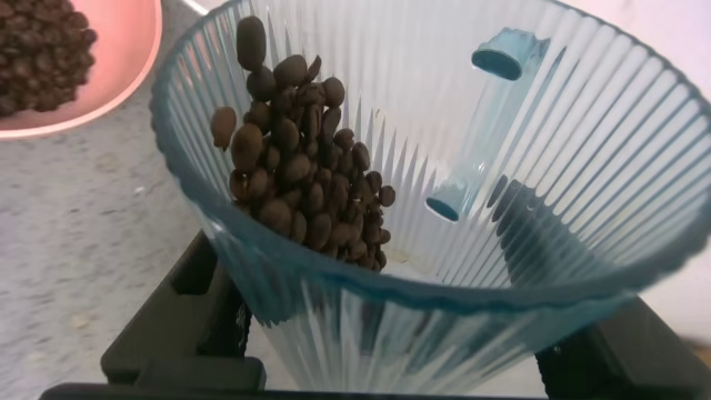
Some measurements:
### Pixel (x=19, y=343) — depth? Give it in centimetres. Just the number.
20.0

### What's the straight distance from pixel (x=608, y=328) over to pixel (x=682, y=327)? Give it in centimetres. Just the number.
75.2

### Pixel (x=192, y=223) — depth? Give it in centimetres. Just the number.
26.3

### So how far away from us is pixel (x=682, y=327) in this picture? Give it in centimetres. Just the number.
60.2

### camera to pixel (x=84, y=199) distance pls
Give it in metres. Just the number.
0.225

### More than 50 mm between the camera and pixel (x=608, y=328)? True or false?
true

